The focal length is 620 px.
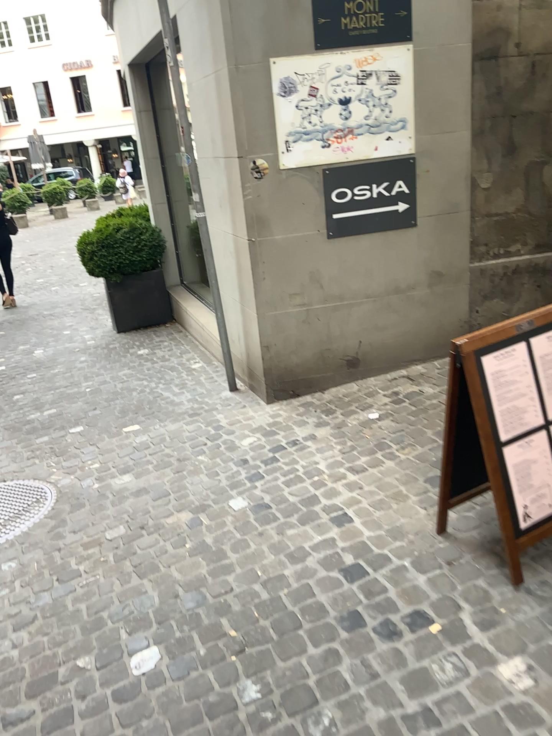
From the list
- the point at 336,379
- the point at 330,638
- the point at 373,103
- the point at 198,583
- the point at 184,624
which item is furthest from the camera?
the point at 336,379

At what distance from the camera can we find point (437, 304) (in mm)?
3941

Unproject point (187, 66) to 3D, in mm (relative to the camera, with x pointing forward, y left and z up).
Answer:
(3953, 564, 1888)

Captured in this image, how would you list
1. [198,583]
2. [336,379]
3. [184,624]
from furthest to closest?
[336,379] → [198,583] → [184,624]

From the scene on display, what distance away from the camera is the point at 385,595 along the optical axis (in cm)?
213

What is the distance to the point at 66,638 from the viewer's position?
7.09 feet

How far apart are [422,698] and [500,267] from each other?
2957 millimetres

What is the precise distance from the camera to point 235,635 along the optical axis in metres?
2.06

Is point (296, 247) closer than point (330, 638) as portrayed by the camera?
No

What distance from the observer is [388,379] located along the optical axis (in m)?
3.95

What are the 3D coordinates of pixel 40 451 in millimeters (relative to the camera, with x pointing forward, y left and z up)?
(3861, 1471, -574)

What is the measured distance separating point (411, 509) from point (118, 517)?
137 cm

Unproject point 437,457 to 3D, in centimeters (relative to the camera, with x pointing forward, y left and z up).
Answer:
(298, -79, -47)

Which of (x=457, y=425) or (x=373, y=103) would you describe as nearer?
(x=457, y=425)

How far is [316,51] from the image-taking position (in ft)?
11.0

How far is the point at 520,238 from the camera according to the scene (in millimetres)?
3965

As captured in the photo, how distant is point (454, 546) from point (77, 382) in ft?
11.7

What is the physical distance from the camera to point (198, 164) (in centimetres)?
422

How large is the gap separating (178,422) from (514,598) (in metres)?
2.39

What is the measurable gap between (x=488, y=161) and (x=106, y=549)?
3086 millimetres

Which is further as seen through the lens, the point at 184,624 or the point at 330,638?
the point at 184,624

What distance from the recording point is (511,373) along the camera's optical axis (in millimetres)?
2037

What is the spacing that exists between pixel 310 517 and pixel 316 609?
0.57m
